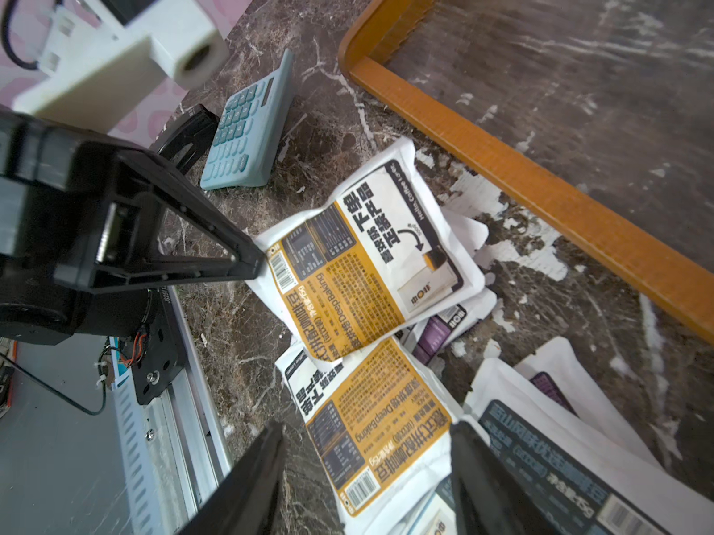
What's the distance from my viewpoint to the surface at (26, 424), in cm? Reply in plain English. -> Along the camera's viewing axis, the surface at (26, 424) is 44.0 centimetres out.
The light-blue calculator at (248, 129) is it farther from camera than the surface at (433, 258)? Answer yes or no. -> yes
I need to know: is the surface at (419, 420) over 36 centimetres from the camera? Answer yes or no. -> no
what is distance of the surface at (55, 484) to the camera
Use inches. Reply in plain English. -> The surface at (55, 484) appears at a camera distance of 14.3 inches.
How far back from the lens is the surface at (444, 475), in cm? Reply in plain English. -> From the viewpoint of this photo, the surface at (444, 475) is 14.4 centimetres away.
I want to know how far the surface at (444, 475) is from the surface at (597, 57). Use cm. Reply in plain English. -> The distance separating the surface at (444, 475) and the surface at (597, 57) is roughly 24.9 centimetres.
